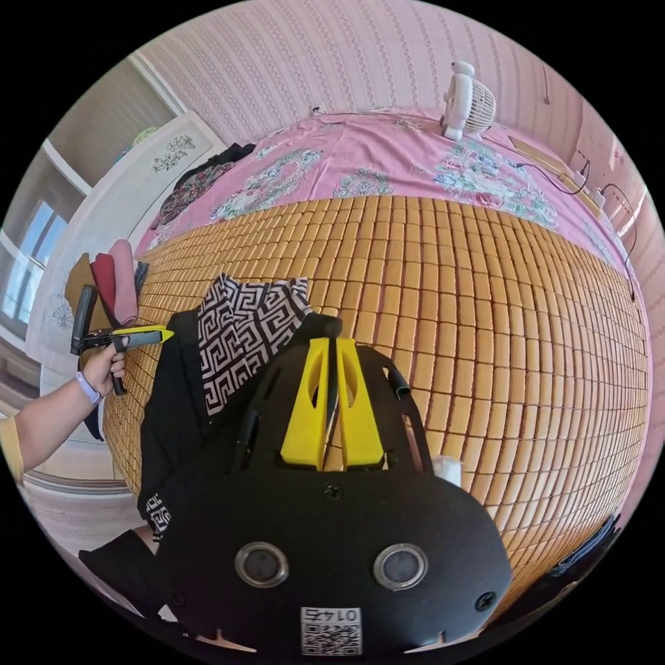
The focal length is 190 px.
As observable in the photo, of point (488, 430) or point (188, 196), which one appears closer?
point (488, 430)

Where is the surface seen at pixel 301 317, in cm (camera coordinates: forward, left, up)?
(23.1, 3.8, 2.7)

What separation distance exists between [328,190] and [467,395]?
1.422 feet

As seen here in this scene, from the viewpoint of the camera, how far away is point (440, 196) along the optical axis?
0.854 feet

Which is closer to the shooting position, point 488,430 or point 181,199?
point 488,430

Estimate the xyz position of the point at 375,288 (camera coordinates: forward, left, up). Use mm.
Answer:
(236, -54, 65)

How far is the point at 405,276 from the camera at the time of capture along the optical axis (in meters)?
0.231

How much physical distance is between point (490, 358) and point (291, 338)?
0.232 meters

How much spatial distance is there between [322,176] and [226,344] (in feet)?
1.410

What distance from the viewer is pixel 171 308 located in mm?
361

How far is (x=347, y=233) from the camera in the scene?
0.278 metres

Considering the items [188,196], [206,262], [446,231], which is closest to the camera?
[446,231]

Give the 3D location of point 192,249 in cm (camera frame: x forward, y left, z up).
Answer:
(42.2, 38.9, 25.3)

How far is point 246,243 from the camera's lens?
34.5 centimetres

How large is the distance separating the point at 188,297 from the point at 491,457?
1.867ft

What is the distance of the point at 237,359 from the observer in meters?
0.243

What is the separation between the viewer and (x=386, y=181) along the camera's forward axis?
303 mm

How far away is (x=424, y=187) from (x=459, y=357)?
322 millimetres

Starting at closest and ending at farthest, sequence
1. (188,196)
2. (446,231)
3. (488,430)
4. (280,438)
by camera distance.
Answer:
(280,438)
(488,430)
(446,231)
(188,196)

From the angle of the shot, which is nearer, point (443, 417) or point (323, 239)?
point (443, 417)

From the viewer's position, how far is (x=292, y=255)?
11.55 inches

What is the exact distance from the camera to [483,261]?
208 mm

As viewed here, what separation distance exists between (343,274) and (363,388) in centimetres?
20.6
